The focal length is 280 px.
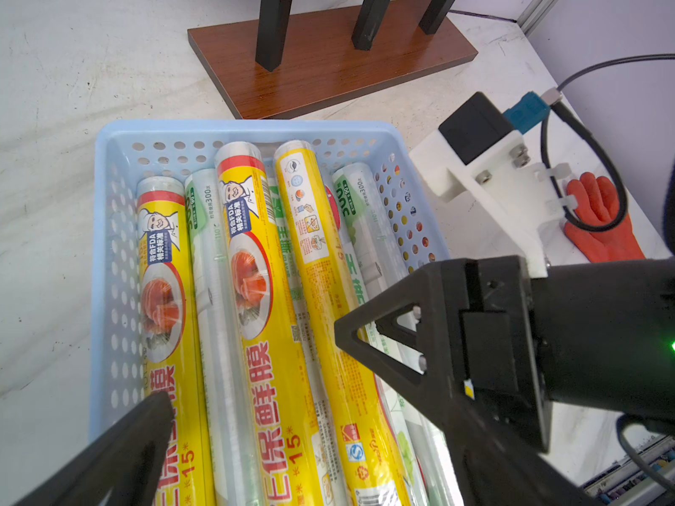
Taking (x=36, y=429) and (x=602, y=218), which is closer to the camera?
(x=36, y=429)

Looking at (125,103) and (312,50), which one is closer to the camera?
(125,103)

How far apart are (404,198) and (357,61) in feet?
0.851

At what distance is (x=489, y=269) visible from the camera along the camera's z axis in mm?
118

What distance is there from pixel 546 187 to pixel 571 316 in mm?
62

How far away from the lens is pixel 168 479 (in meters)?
0.166

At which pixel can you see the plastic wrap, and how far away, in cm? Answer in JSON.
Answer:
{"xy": [252, 306], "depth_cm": 18.3}

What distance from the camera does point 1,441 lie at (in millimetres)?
172

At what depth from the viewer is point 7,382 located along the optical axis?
0.183m

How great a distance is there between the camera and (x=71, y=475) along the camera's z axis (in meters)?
0.056

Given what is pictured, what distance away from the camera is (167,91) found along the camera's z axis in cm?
31.4

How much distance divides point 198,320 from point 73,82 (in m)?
0.292

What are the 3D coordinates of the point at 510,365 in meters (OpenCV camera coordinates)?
(0.063, 0.039, 0.111)

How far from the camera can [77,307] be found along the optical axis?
0.695 ft

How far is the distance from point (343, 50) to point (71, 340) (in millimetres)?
458

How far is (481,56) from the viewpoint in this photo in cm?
57.6

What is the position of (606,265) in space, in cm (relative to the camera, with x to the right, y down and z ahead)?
(11.0, 0.5, 12.7)

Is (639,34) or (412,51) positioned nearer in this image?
(412,51)
